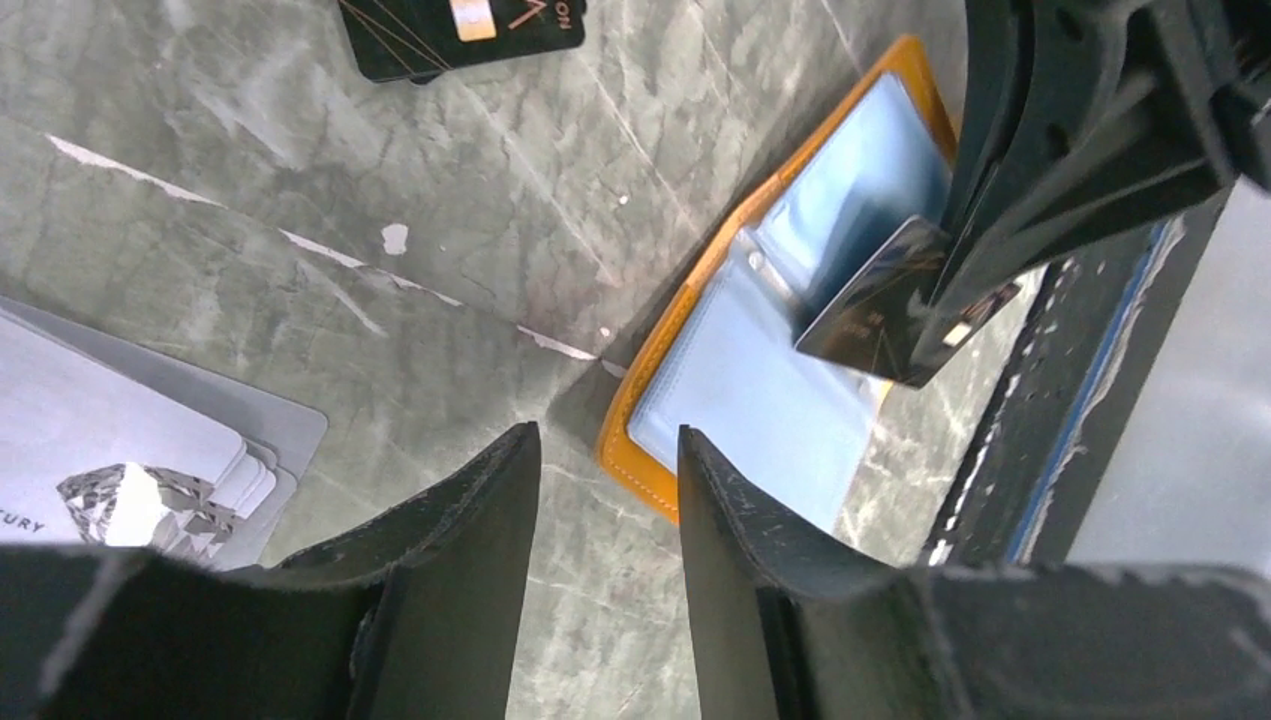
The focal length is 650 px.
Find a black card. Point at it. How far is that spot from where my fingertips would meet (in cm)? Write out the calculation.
Where the fingertips would meet: at (607, 440), depth ≈ 14.9 cm
Black card: at (417, 38), depth ≈ 13.9 cm
Forward = object depth - fingertip depth = 13.9 - 14.9 = -1.0 cm
Right of the fingertips ≈ -4.1 cm
Down from the fingertips ≈ -8.8 cm
Distance = sqrt(forward^2 + right^2 + down^2) = sqrt((-1.0)^2 + (-4.1)^2 + (-8.8)^2) = 9.8 cm
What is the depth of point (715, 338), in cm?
18.8
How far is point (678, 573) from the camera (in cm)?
21.9
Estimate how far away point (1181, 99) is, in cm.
13.7
